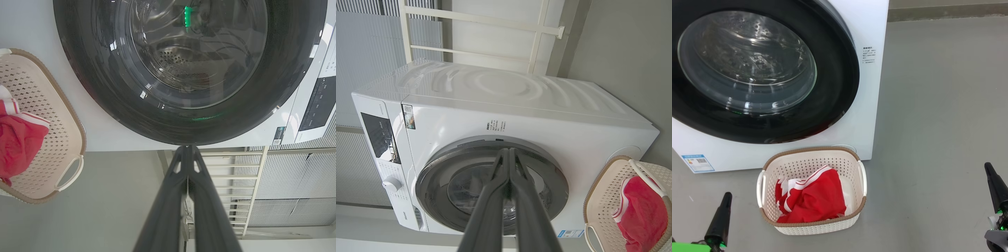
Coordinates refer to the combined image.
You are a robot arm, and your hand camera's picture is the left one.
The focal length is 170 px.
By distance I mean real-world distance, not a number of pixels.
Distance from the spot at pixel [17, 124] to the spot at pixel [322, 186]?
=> 275.7 cm
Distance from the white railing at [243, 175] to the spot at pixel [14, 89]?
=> 196.1 cm
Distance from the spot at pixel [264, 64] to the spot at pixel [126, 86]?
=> 31.7 cm
